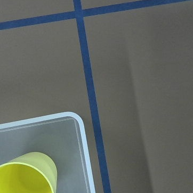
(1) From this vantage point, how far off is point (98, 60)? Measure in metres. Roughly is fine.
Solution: approximately 0.33 metres
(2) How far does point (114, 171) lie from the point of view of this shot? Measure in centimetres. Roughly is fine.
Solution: approximately 33 centimetres
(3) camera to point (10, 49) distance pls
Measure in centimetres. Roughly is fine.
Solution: approximately 33 centimetres
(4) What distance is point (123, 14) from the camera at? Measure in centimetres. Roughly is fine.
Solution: approximately 33 centimetres
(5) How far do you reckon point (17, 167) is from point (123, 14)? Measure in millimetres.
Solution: approximately 246 millimetres
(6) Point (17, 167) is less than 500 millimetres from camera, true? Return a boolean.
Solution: true
